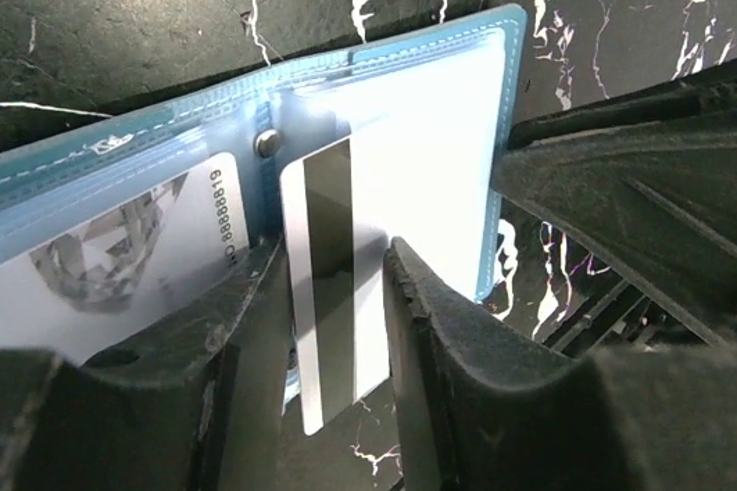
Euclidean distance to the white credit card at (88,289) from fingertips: 6 cm
